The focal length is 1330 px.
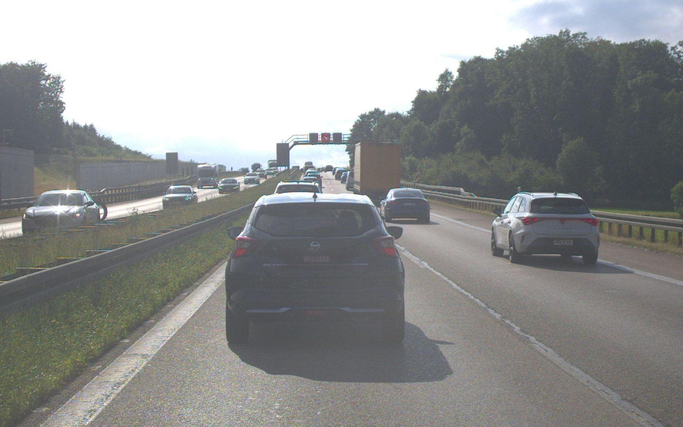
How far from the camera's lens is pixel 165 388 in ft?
33.3

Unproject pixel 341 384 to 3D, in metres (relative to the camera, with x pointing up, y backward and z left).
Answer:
(-1.34, -10.50, 0.00)

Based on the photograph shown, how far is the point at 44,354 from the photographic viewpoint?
10.2 m

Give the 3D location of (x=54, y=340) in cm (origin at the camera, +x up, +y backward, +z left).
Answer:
(-103, -1085, 234)

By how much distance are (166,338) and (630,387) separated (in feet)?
16.6

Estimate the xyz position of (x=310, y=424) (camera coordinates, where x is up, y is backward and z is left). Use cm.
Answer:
(-137, -869, 20)

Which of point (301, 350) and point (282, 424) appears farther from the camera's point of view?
point (301, 350)

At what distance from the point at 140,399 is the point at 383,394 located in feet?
5.92

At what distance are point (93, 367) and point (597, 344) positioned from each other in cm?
505

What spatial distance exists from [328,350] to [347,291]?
26.1 inches

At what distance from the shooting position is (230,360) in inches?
466

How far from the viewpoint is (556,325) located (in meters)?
15.0

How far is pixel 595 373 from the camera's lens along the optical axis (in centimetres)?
1113

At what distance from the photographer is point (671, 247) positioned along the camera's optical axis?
3253cm

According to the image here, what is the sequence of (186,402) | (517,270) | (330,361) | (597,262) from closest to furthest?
(186,402), (330,361), (517,270), (597,262)

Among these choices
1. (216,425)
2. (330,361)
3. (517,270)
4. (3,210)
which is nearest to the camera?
(216,425)

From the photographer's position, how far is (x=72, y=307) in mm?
12675

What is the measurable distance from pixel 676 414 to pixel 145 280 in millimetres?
8074

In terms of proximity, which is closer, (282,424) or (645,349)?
(282,424)

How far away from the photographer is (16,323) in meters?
11.2

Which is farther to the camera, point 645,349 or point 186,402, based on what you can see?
point 645,349

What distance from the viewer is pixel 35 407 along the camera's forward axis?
8.86 metres

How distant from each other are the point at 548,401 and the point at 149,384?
3.11 metres
